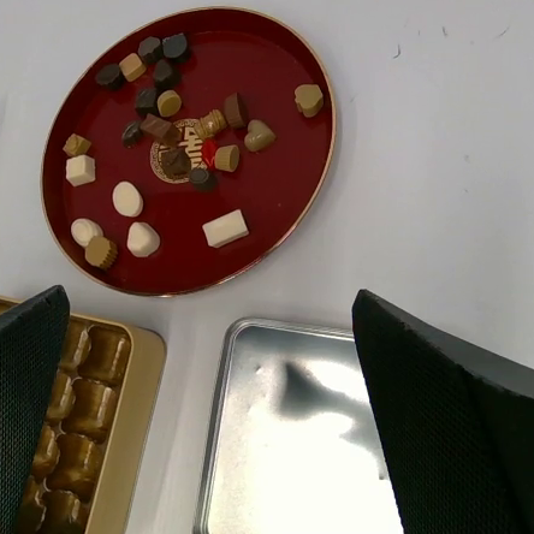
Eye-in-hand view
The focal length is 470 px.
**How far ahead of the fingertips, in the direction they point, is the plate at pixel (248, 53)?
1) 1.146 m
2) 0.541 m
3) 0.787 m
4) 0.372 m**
4)

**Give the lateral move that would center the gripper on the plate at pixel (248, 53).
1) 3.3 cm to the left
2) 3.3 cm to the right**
2)

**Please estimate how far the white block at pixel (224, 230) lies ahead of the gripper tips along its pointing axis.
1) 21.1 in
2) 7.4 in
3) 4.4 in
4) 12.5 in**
2)

